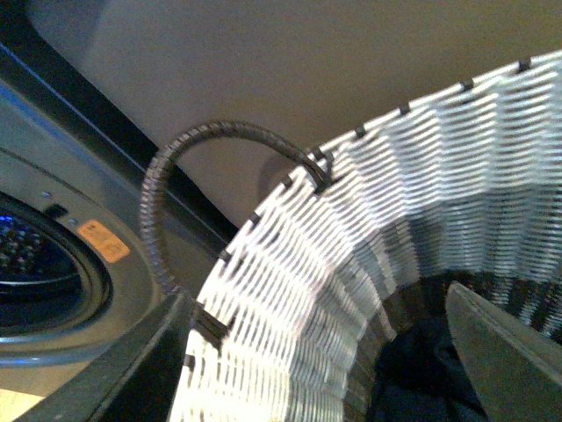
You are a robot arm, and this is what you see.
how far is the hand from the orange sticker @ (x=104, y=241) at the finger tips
13.3 inches
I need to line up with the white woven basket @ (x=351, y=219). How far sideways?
2.1 inches to the right
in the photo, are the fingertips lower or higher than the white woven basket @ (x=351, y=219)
lower
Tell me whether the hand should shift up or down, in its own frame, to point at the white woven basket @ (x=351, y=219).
down
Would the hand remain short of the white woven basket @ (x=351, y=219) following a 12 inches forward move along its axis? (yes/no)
no
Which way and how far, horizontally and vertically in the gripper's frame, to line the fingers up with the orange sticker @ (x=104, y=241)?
7.8 inches to the left, 5.6 inches down
